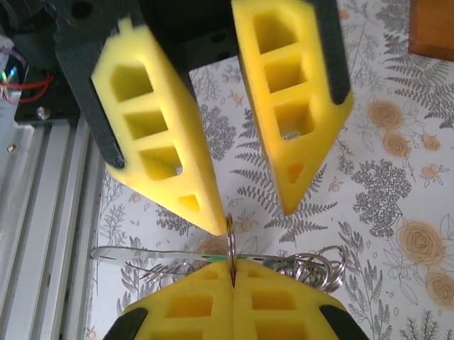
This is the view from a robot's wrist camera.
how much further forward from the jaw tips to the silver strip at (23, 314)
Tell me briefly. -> 9.4 centimeters.
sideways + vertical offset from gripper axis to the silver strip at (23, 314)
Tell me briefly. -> The offset is 17.9 centimeters left and 14.3 centimeters down.
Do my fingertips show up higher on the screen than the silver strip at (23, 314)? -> Yes.
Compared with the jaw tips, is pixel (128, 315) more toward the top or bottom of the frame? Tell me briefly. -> Pixel (128, 315) is nearer the bottom of the frame than the jaw tips.
